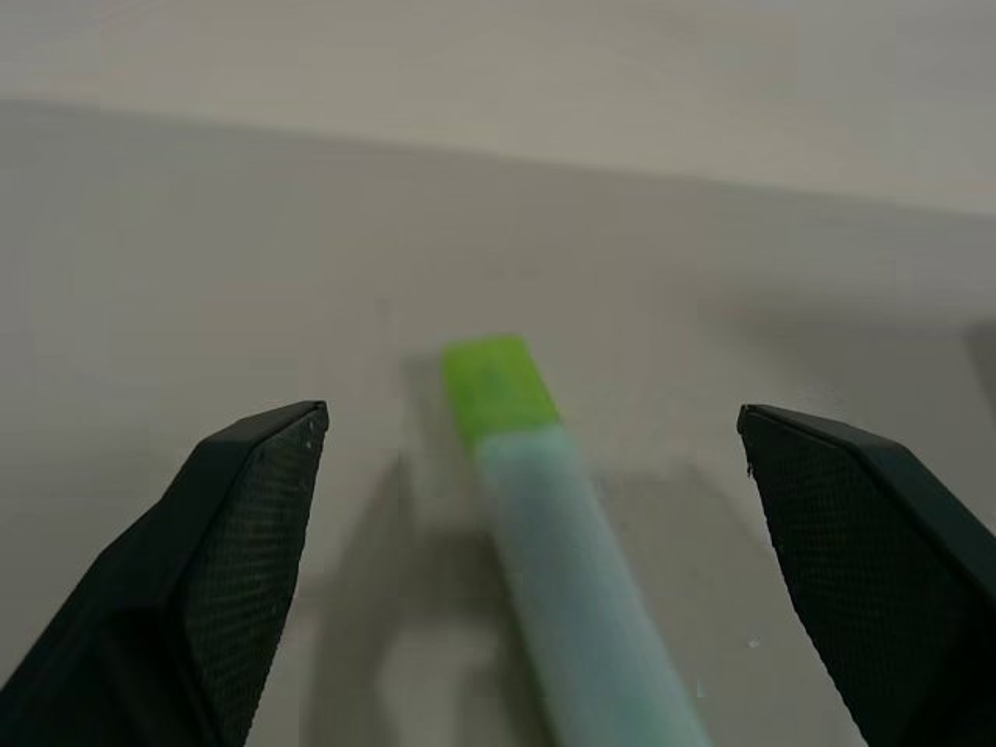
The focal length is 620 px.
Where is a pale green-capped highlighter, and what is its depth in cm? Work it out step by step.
Location: (561, 543)
Edges: (507, 574), (612, 533)
Apparent size = √((612 - 507)² + (574 - 533)²) = 113 px
Real size ≈ 2.2 cm
Distance = focal length · real size / apparent size = 620 · 2.2 / 113 = 12.1 cm
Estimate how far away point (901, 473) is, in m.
0.070
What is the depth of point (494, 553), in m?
0.125
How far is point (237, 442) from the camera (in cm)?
7.5
